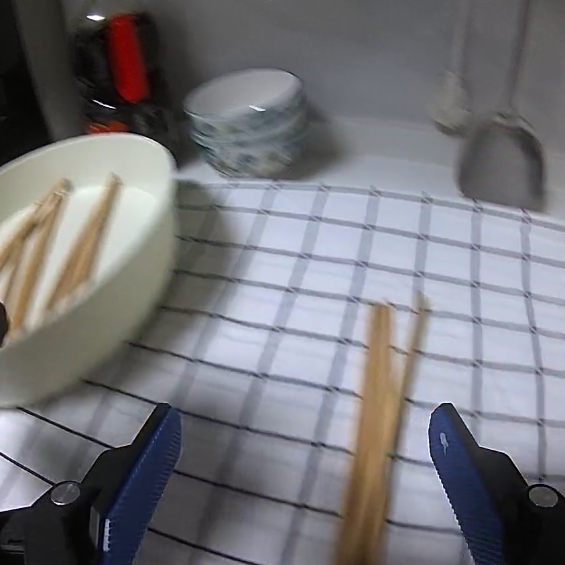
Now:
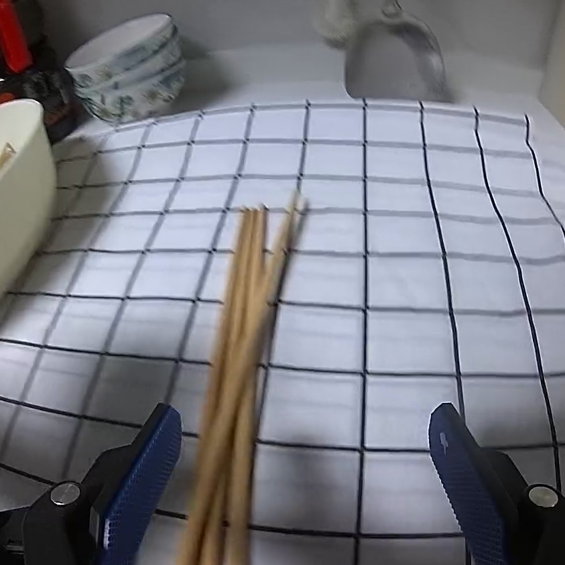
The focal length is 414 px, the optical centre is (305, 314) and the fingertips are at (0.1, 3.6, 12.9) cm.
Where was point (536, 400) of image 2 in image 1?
out of view
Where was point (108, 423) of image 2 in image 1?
[241, 493]
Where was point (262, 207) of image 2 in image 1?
[389, 303]
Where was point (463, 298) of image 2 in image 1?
[549, 411]
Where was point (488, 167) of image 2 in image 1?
out of view
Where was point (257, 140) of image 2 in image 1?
[380, 228]
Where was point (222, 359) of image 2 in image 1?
[362, 450]
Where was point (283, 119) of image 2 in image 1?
[405, 211]
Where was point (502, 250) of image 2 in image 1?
out of view
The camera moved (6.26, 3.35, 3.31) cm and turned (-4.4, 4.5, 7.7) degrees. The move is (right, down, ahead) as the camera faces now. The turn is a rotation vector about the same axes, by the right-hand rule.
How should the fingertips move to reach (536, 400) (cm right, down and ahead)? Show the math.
Same point in image 1: out of view, so can't triangulate
Depth by eye ≈ 17.9 cm
Right of the camera ≈ 11.4 cm
Down from the camera ≈ 4.3 cm
From the fingertips = (right, down, depth) - fingertips = (11.4, 4.3, 17.9) - (0.1, 3.6, 12.9) = (11.3, 0.7, 5.0) cm
Would closing now pinch that exact spot? no
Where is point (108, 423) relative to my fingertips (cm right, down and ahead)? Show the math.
Same point in image 1: (241, 493)
Lens distortion: too large to triangulate
Depth by eye ≈ 18.6 cm
Right of the camera ≈ -9.9 cm
Down from the camera ≈ 5.5 cm
From the fingertips = (right, down, depth) - fingertips = (-9.9, 5.5, 18.6) - (0.1, 3.6, 12.9) = (-10.0, 1.9, 5.7) cm
Would closing now pinch that exact spot? no
